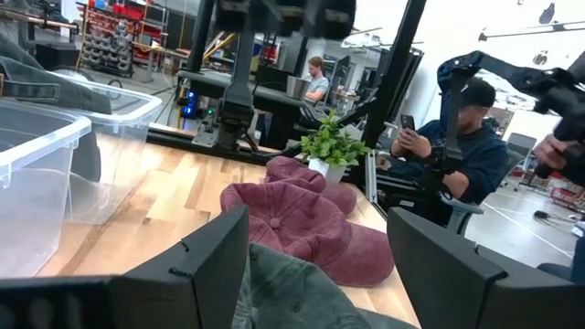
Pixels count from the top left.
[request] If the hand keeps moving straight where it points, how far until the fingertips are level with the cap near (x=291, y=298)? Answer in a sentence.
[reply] Along where the gripper points, the separation between its tips and the cap near (x=291, y=298) is 13.2 centimetres.
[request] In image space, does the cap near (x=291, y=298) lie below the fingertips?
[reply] Yes.
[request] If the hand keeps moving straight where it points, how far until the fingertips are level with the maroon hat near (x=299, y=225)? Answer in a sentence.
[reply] Along where the gripper points, the separation between its tips and the maroon hat near (x=299, y=225) is 32.0 centimetres.
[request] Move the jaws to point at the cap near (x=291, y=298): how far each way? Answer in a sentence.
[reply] The end effector points straight at the cap near (x=291, y=298) after shifting 1.5 centimetres to the left and 16.5 centimetres down.
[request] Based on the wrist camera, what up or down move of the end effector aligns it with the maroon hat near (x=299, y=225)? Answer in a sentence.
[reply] The gripper's vertical error to the maroon hat near (x=299, y=225), expressed in its own frame, is 19.5 centimetres down.
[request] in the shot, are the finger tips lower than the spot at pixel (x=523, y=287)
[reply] No.
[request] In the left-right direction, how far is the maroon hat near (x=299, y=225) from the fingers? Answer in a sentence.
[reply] Measured left/right from the fingertips, the maroon hat near (x=299, y=225) sits 0.5 centimetres to the left.
